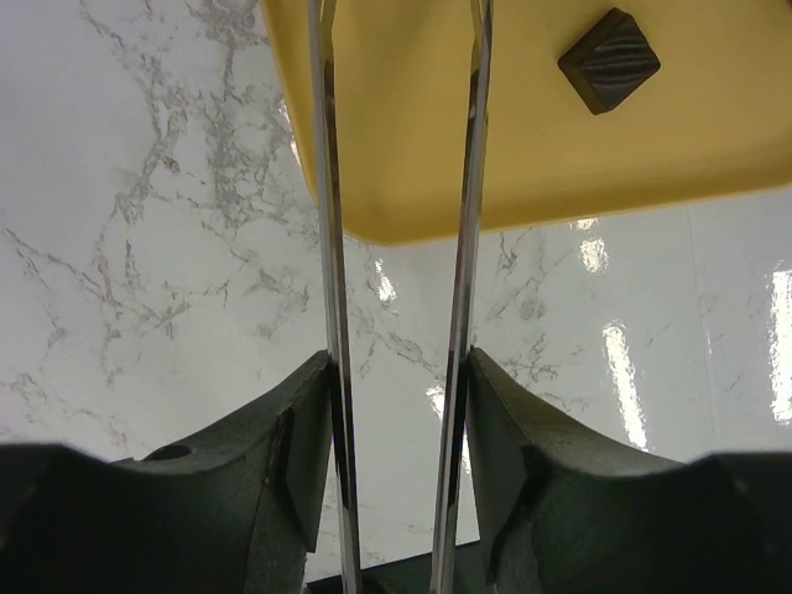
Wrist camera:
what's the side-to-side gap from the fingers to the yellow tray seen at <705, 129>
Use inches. 4.9 in right
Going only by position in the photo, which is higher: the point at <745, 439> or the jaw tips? the jaw tips
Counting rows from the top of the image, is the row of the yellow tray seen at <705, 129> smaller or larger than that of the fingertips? smaller
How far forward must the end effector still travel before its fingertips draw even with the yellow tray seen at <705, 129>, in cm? 9.7 cm
